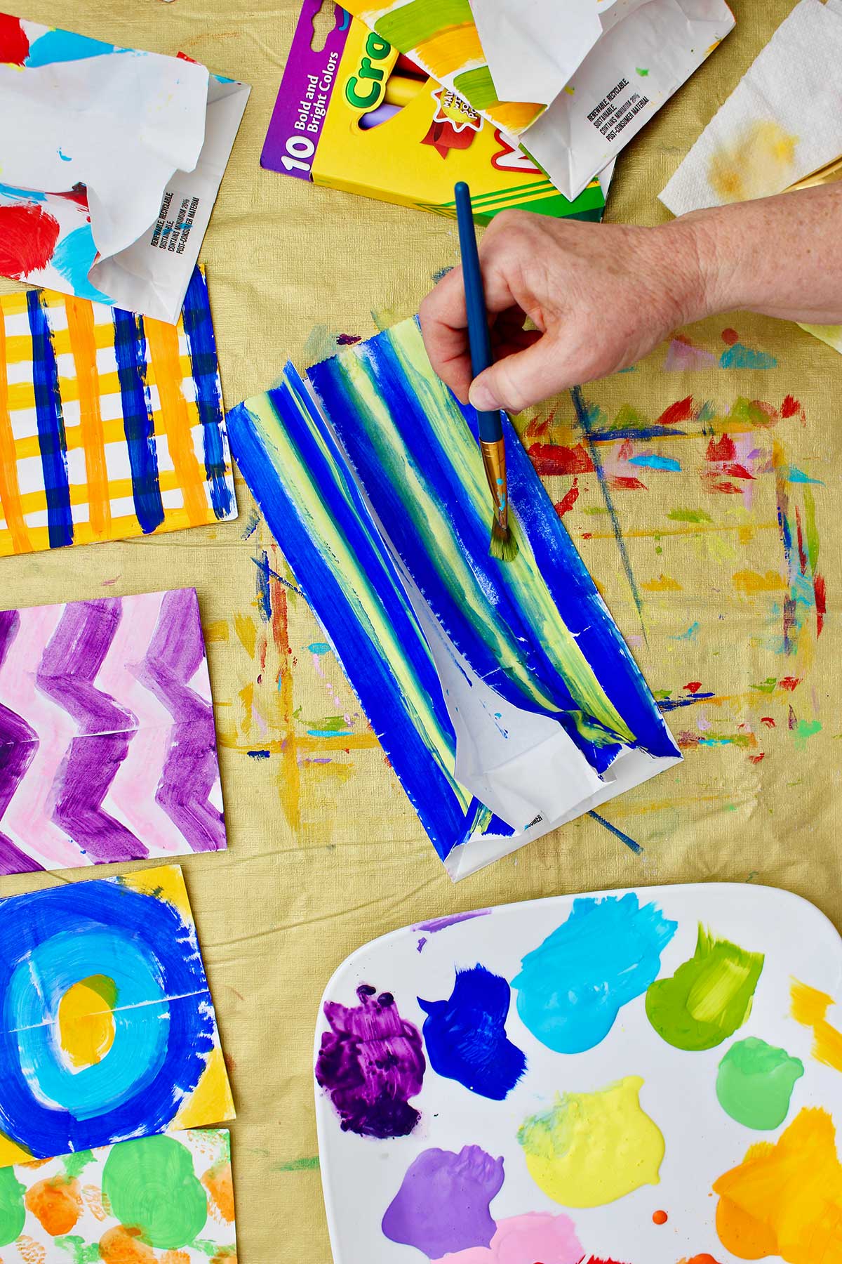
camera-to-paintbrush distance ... 455 mm
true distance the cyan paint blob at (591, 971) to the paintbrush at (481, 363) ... 293 mm
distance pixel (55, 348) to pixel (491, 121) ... 242 mm
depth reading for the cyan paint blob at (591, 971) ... 502 mm
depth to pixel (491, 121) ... 497 mm
